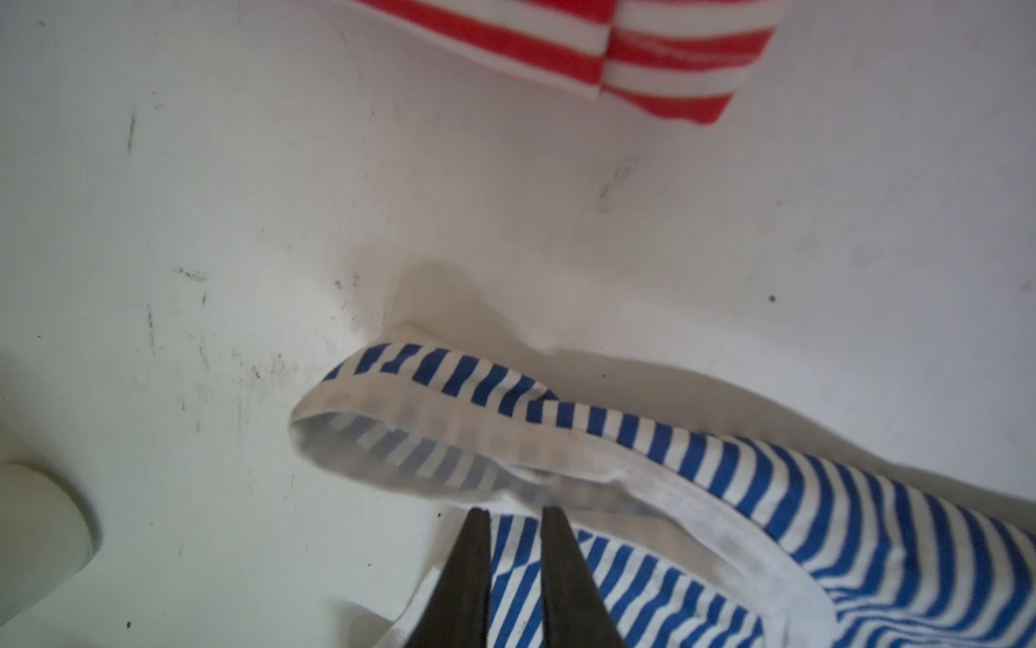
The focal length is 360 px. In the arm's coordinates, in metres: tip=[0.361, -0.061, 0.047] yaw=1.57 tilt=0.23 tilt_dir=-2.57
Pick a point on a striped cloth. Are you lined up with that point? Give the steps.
Striped cloth: pixel (670, 55)
Spot straight below the gripper: (521, 480)
Error right in the image ~ 0.029 m
Error up in the image ~ 0.100 m
Image right, in the arm's axes = (cos(yaw), sin(yaw)) = (cos(1.57), sin(1.57)) = (0.001, 1.000)
Image up, in the arm's axes = (-sin(yaw), cos(yaw)) = (-1.000, 0.001)
Move = error right * image right + error up * image up = 0.029 * (0.001, 1.000) + 0.100 * (-1.000, 0.001) = (-0.100, 0.029) m
Goal = tip + move = (0.361, -0.061) + (-0.100, 0.029) = (0.261, -0.032) m
Length of the move = sqrt((-0.100)**2 + 0.029**2) = 0.104 m
Lined up (within 0.02 m)? 0.104 >= 0.02, so no
